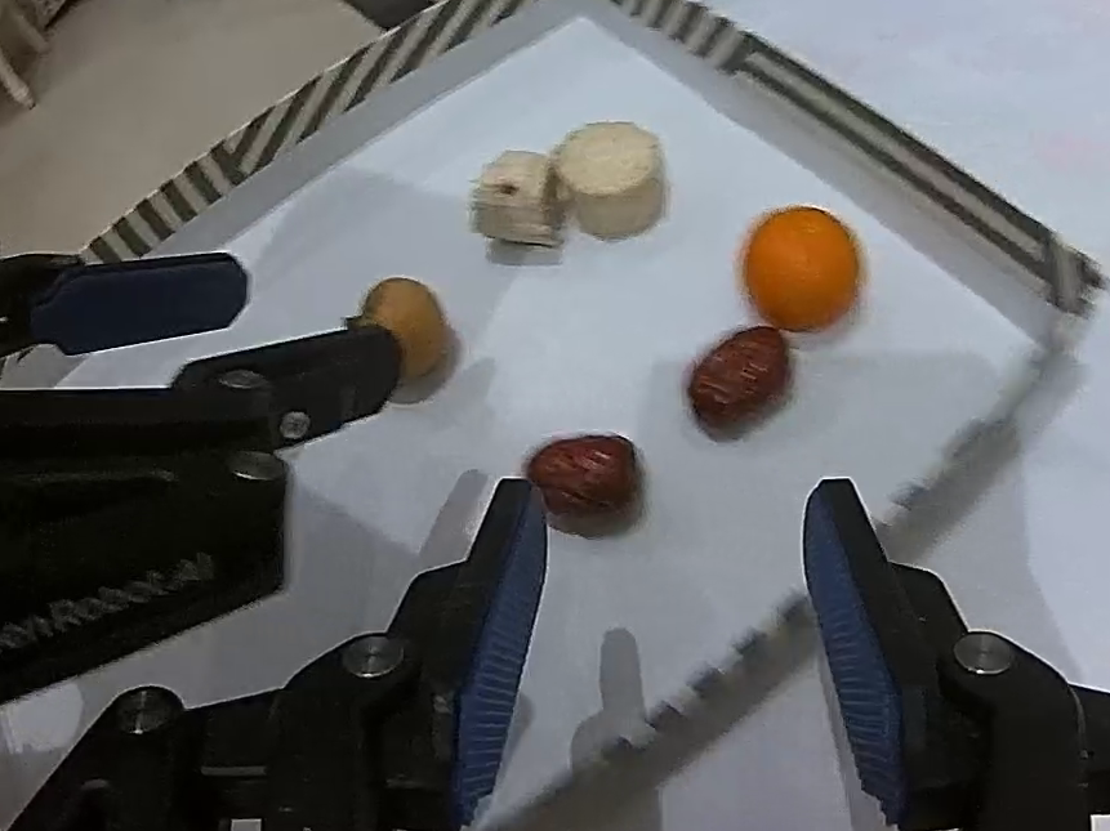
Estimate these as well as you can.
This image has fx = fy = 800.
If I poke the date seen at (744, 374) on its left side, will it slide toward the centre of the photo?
no
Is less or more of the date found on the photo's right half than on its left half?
more
